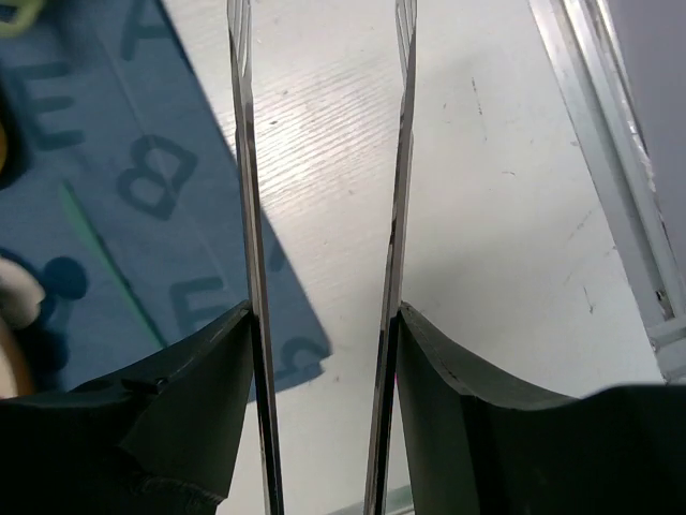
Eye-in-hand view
So is the spot at 138,281 further from the camera than 70 cm, would you say?
A. No
B. Yes
A. No

What distance separates the spot at 179,276 from the camera?
A. 62 cm
B. 31 cm
B. 31 cm

depth from camera for the spot at 309,29
A. 107 cm
B. 55 cm
C. 29 cm
C. 29 cm

